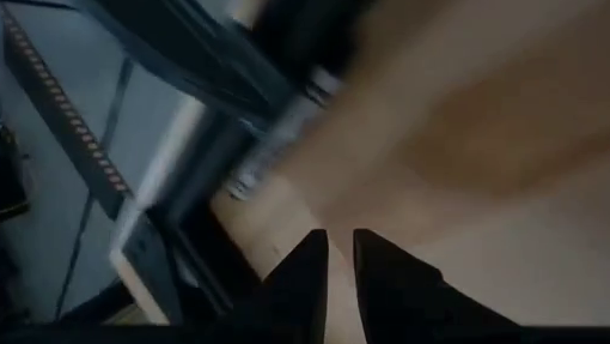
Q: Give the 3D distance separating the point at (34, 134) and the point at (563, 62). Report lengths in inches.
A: 134.2 in
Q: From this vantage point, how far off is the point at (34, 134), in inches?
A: 111.1 in
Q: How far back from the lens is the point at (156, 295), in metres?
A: 0.230 m
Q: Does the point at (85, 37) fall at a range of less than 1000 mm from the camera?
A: No
